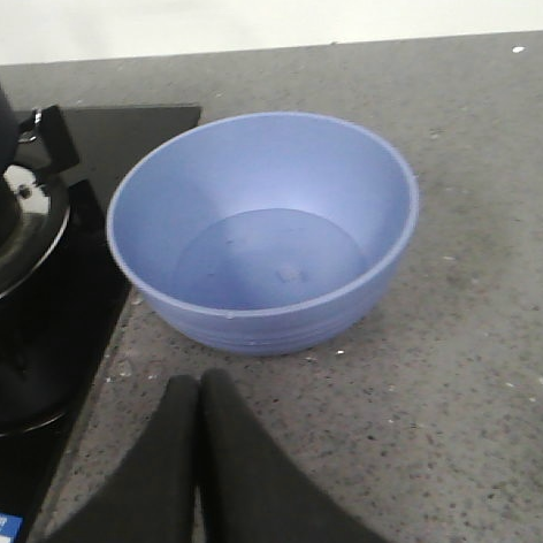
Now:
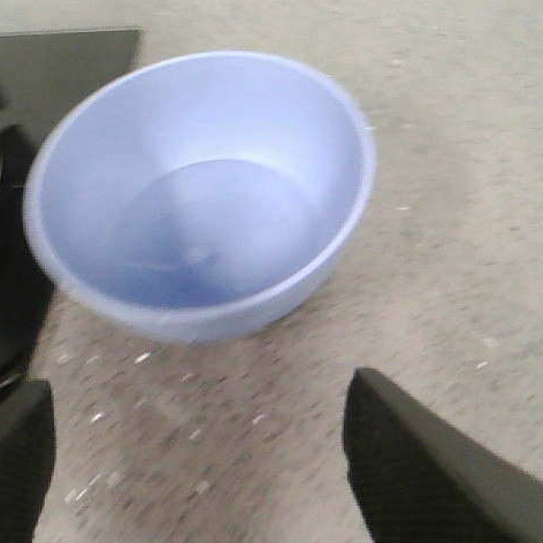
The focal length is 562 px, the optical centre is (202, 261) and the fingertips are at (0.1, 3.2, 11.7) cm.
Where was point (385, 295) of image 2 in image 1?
[434, 332]
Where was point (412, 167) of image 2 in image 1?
[454, 223]
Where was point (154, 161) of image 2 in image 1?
[213, 207]
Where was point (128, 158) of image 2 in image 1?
[190, 200]
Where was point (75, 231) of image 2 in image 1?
[141, 257]
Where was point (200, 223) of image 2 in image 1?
[255, 256]
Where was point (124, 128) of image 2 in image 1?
[189, 173]
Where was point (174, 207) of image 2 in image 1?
[230, 244]
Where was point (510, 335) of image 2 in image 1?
out of view
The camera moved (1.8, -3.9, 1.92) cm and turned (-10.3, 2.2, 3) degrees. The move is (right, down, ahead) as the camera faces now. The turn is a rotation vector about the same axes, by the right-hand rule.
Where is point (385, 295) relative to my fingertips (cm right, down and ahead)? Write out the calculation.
In image 1: (434, 332)
Lens distortion: small
Corrected for the turn = (434, 332) rotated by (10.3, -2.2, -3) degrees = (409, 219)
Parallax in y = 219 - 295 = -76 px
Pixels from centre = 219 - 261 = -42 px
Depth = (focal length × move down - pixels from centre × move ahead) / parallax = (562 × (-3.9) - (-42) × 1.92) / (-76) = (-2191.8 - (-80.64)) / (-76) = -2111.16 / (-76) = 27.8 cm
Right of the camera = (x - centre x) × depth / focal length = (385 - 202) × 27.8 / 562 = 9.1 cm
Down from the camera = (y - centre y) × depth / focal length = (295 - 261) × 27.8 / 562 = 1.7 cm
Offset = (right, down, depth) - fingertips = (9.1, 1.7, 27.8) - (0.1, 3.2, 11.7) = (9.0, -1.5, 16.1) cm
Between the fingers? no
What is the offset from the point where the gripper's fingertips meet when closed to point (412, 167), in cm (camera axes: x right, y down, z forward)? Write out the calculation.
In image 1: (454, 223)
Lens distortion: small
Corrected for the turn = (454, 223) rotated by (10.3, -2.2, -3) degrees = (431, 108)
Parallax in y = 108 - 167 = -59 px
Pixels from centre = 108 - 261 = -153 px
Depth = (focal length × move down - pixels from centre × move ahead) / parallax = (562 × (-3.9) - (-153) × 1.92) / (-59) = (-2191.8 - (-293.76)) / (-59) = -1898.04 / (-59) = 32.2 cm
Right of the camera = (x - centre x) × depth / focal length = (412 - 202) × 32.2 / 562 = 12.0 cm
Down from the camera = (y - centre y) × depth / focal length = (167 - 261) × 32.2 / 562 = -5.4 cm
Offset = (right, down, depth) - fingertips = (12.0, -5.4, 32.2) - (0.1, 3.2, 11.7) = (11.9, -8.6, 20.5) cm
Between the fingers? no
